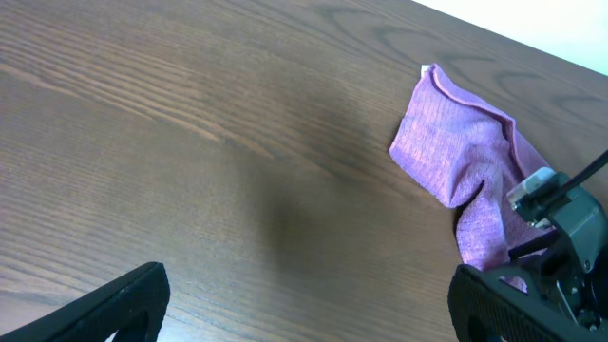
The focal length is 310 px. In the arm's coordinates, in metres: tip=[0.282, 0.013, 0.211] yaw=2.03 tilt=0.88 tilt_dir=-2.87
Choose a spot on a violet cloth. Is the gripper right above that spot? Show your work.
Violet cloth: at (461, 150)
Spot straight below the gripper: (252, 295)
Error right in the picture ≈ 0.250 m
Error up in the picture ≈ 0.176 m
Picture right, in the arm's axes = (cos(yaw), sin(yaw)) = (cos(2.03), sin(2.03)) = (-0.443, 0.896)
Picture up, in the arm's axes = (-sin(yaw), cos(yaw)) = (-0.896, -0.443)
Move = error right × picture right + error up × picture up = 0.250 × (-0.443, 0.896) + 0.176 × (-0.896, -0.443) = (-0.268, 0.146) m
Goal = tip + move = (0.282, 0.013) + (-0.268, 0.146) = (0.014, 0.159) m
Length of the move = √((-0.268)² + 0.146²) = 0.305 m
Lined up (within 0.02 m)? 0.305 ≥ 0.02, so no
